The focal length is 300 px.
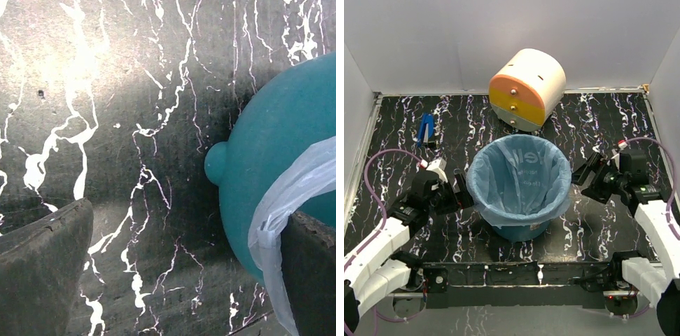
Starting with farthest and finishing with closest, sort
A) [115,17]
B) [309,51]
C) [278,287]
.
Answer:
[309,51]
[115,17]
[278,287]

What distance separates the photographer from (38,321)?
0.097m

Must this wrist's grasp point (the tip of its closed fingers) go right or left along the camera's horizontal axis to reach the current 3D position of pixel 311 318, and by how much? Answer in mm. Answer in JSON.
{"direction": "right", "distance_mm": 43}

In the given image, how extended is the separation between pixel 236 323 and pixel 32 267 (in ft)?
0.850

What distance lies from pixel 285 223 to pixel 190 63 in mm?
143

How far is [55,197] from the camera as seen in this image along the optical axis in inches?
7.44

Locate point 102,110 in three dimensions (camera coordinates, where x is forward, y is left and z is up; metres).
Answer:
(0.195, 0.041, 0.037)

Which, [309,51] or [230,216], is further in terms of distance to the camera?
[309,51]

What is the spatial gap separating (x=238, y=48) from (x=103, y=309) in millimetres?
225

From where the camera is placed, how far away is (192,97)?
8.95 inches

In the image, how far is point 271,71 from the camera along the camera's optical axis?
0.266m

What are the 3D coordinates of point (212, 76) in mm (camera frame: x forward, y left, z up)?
(234, -35, 72)

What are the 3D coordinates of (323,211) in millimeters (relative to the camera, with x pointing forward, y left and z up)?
(132, -70, -20)

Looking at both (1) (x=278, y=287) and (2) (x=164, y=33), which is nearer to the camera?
(1) (x=278, y=287)

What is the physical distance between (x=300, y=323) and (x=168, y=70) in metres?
0.172

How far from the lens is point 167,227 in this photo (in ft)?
0.768

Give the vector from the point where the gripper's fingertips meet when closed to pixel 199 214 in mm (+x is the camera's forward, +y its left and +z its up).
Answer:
(99, -19, -19)

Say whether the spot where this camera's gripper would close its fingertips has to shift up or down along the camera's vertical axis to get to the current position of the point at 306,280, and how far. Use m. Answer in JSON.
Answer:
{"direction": "down", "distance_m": 0.021}

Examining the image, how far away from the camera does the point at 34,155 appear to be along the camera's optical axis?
180 millimetres

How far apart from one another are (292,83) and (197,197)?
0.365ft

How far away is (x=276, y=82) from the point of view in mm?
204

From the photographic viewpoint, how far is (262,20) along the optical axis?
0.252 m

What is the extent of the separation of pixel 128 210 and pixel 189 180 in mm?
54

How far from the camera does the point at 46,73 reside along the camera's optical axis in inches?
6.93

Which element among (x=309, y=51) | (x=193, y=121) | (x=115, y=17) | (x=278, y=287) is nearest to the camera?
(x=278, y=287)

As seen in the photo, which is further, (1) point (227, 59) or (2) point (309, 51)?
(2) point (309, 51)

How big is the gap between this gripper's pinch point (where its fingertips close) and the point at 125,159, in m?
0.073
